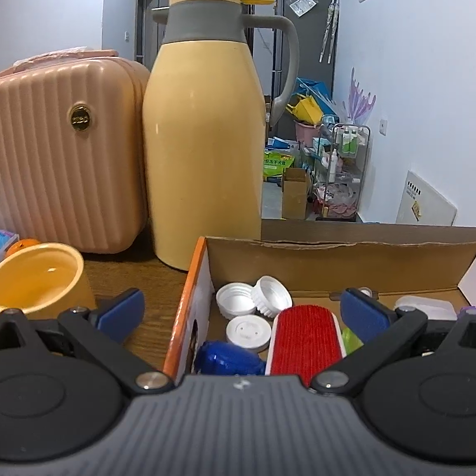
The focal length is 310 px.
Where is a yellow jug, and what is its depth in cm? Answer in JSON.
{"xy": [204, 147], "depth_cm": 29.7}
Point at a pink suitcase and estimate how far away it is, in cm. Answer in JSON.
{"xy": [38, 153], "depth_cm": 28.7}
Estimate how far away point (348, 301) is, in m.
0.129
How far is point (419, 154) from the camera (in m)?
1.234
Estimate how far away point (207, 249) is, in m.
0.292
